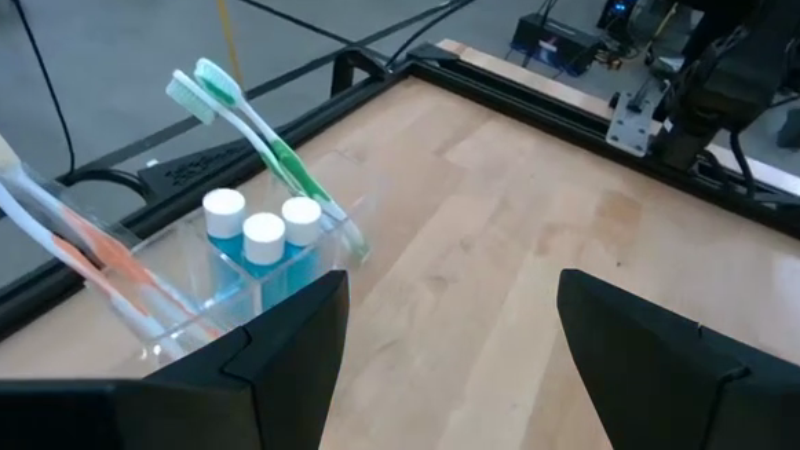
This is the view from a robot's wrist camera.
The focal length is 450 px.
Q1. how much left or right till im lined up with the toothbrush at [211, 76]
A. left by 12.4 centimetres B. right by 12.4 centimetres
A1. A

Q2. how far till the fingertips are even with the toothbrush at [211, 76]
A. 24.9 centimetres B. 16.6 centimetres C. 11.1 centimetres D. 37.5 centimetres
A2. B

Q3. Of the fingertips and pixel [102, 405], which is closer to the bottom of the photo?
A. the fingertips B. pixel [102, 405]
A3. B

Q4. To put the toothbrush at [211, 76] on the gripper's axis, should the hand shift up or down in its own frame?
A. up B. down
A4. A

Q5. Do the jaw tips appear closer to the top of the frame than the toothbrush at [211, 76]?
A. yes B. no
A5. B

